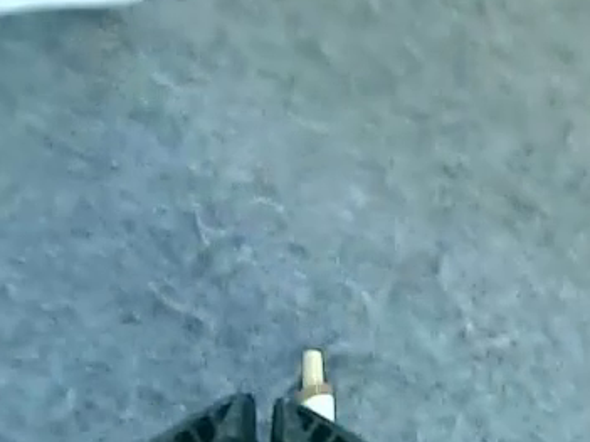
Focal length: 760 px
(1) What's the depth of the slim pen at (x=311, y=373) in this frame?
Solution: 0.21 m
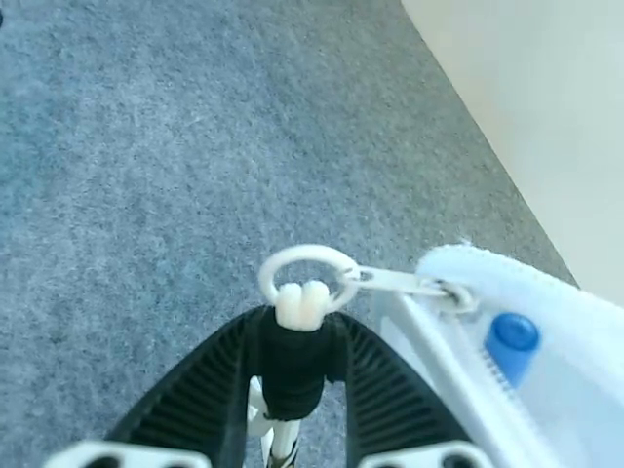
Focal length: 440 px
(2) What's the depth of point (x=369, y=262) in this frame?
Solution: 0.32 m
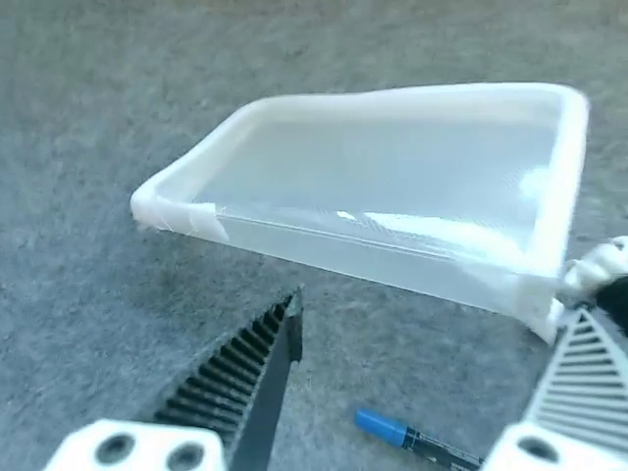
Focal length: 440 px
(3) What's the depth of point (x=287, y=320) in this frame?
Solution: 0.12 m
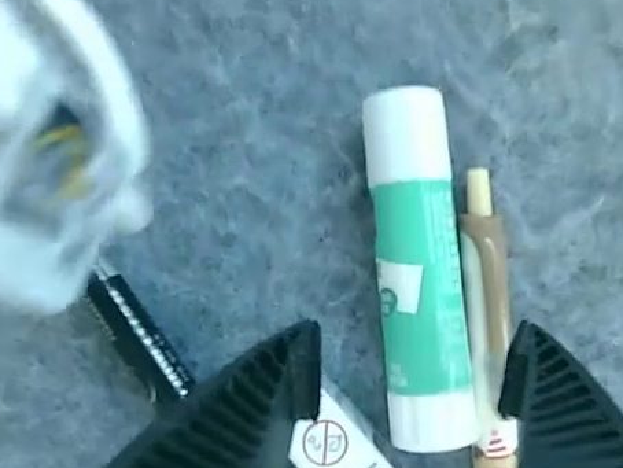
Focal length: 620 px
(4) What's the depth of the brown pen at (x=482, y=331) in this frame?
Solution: 0.15 m
